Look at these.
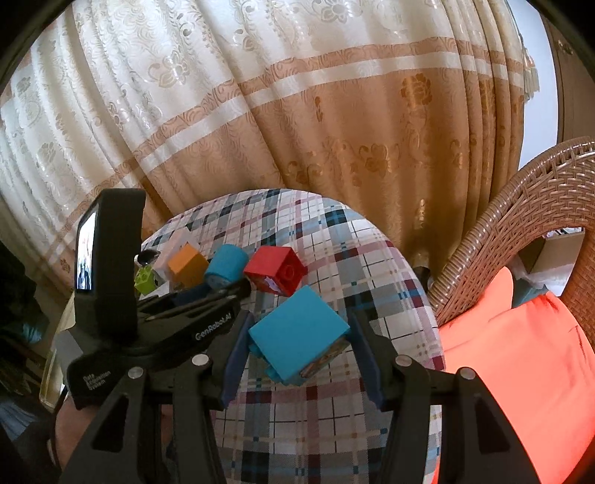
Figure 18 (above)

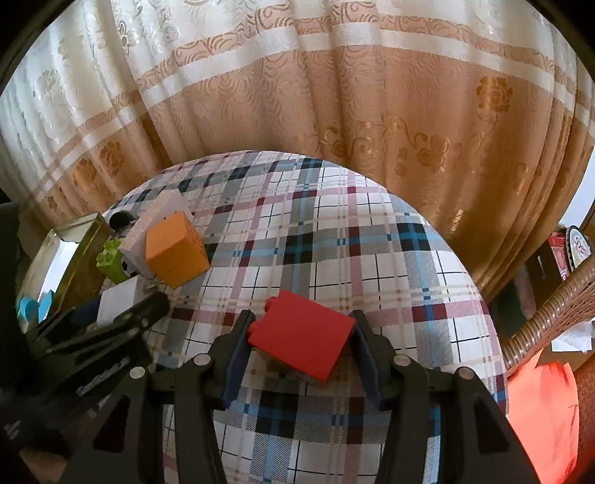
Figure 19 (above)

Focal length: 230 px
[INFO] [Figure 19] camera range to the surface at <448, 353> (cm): 9.3
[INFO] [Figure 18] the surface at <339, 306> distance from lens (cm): 16.6
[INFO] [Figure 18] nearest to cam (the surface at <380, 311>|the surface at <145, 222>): surface at <380, 311>
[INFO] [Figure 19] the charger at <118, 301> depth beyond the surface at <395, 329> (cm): 3.0
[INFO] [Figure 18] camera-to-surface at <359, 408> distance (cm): 11.0
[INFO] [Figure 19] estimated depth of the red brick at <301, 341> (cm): 9.1
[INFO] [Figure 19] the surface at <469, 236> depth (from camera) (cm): 46.1
